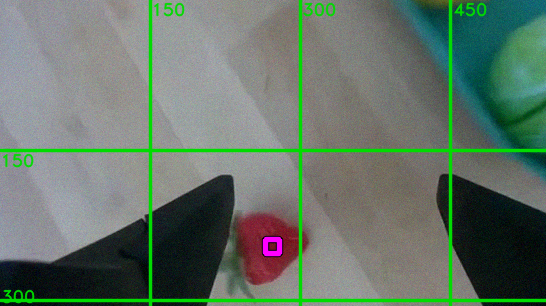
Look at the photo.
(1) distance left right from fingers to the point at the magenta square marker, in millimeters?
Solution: left by 26 mm
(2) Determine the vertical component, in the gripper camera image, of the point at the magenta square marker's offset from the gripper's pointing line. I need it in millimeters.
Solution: down by 41 mm
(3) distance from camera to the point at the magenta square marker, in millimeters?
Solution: approx. 148 mm
